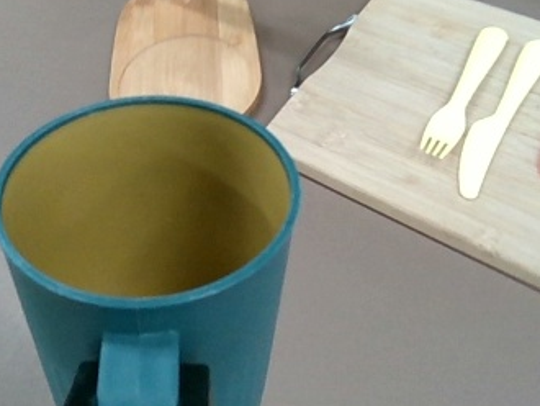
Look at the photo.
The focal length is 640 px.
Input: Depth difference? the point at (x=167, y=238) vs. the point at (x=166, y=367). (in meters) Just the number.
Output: 0.086
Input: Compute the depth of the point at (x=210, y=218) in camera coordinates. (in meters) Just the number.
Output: 0.214
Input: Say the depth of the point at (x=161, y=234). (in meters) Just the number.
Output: 0.223
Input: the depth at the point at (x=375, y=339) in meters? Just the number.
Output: 0.438
